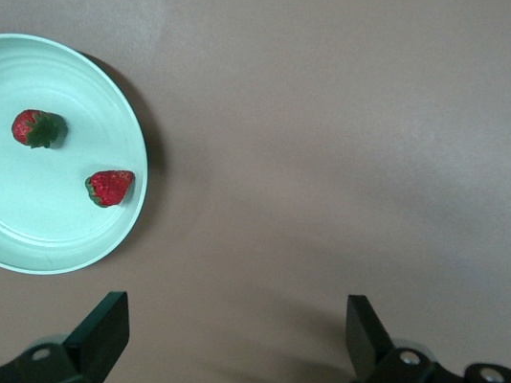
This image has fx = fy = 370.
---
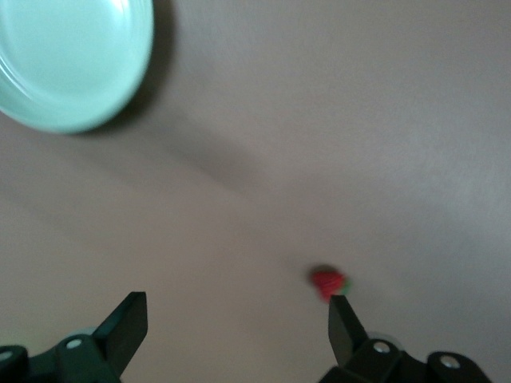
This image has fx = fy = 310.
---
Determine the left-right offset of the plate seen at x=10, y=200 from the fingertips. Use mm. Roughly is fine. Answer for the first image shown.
left: 214 mm
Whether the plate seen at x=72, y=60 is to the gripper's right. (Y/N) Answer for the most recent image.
N
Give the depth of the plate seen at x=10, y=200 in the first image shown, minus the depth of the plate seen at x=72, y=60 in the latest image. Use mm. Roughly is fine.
46 mm
